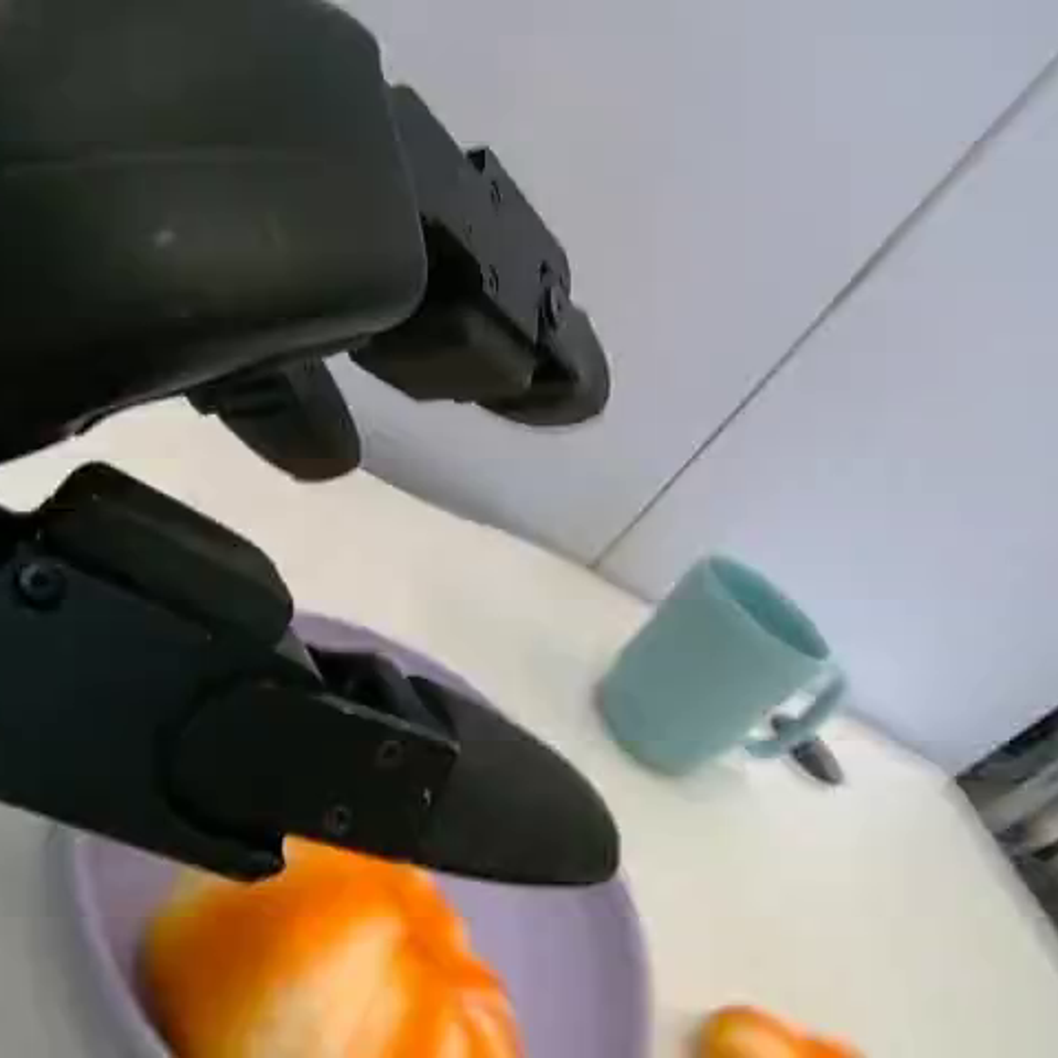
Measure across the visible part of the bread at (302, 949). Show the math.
True span ≈ 8.7 cm
Opposite edges: (144, 949), (470, 949)
Span in pixels = 470 - 144 = 326 px
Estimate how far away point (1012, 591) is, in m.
0.608
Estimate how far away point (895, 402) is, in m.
0.527
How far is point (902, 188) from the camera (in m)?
0.455
